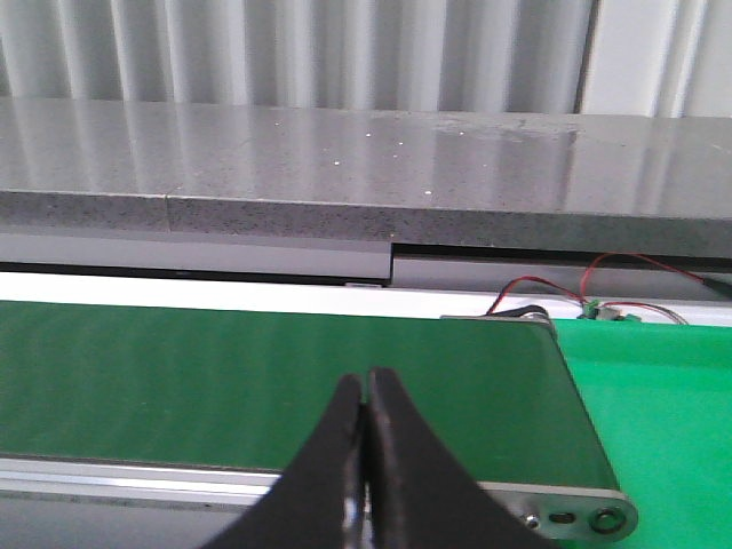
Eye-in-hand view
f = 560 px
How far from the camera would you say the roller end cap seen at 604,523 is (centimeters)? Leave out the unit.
26
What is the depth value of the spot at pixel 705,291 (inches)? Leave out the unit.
23
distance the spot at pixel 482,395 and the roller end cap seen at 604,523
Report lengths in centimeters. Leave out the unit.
9
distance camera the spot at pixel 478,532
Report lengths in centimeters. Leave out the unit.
6
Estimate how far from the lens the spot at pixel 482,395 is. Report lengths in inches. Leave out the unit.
12
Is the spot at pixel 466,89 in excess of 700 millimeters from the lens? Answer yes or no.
Yes
